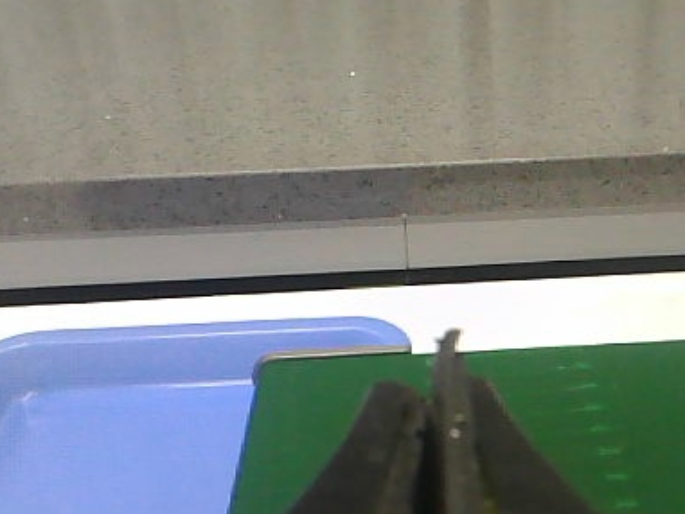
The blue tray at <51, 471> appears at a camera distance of 0.50 m.
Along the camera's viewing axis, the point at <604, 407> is 0.40 m out.
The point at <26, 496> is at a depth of 0.49 m.
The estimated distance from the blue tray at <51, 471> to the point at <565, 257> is 0.36 m.
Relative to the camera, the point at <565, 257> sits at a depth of 0.63 m.
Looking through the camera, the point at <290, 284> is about 0.65 m away.
